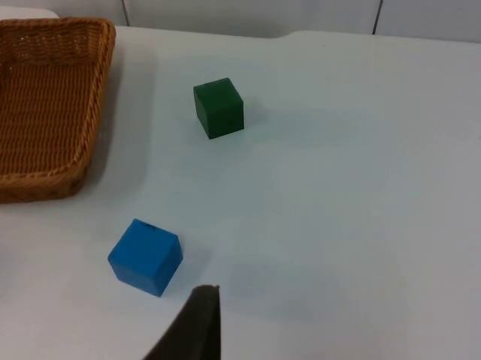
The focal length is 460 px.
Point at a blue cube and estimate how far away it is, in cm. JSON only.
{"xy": [146, 256], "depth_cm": 43.4}
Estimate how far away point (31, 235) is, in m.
0.50
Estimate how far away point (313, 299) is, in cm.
45.3
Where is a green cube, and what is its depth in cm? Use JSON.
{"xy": [219, 104], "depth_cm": 54.9}
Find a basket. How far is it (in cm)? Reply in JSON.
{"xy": [54, 59], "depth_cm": 66.1}
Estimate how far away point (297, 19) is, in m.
0.71
